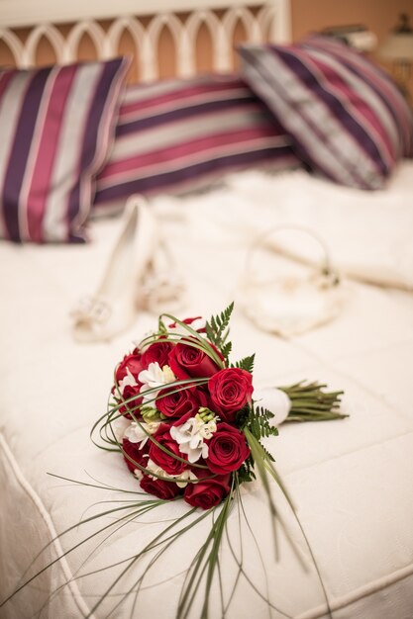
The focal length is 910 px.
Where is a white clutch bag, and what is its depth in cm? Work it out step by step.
Location: (289, 285)
Edges: (252, 244), (325, 322)
Apparent span = sqrt((325 - 252)^2 + (322 - 244)^2) = 107 px
True span ≈ 17.2 cm
Depth = focal length * true span / apparent span = 910 * 17.2 / 107 = 146.3 cm
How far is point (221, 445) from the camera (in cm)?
98.1
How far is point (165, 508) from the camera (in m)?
1.012
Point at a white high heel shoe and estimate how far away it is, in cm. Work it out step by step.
Location: (126, 279)
Edges: (95, 341), (154, 217)
Apparent span = sqrt((154 - 95)^2 + (341 - 217)^2) = 137 px
True span ≈ 22.0 cm
Depth = focal length * true span / apparent span = 910 * 22.0 / 137 = 146.1 cm
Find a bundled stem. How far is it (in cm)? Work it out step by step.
Location: (313, 402)
Edges: (278, 388), (347, 415)
Apparent span = sqrt((347 - 278)^2 + (415 - 388)^2) = 74 px
True span ≈ 9.1 cm
Depth = focal length * true span / apparent span = 910 * 9.1 / 74 = 111.9 cm
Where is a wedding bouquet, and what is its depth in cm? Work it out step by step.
Location: (197, 413)
Edges: (110, 401), (342, 415)
Apparent span = sqrt((342 - 110)^2 + (415 - 401)^2) = 232 px
True span ≈ 25.4 cm
Depth = focal length * true span / apparent span = 910 * 25.4 / 232 = 99.6 cm
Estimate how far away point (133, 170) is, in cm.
188.6
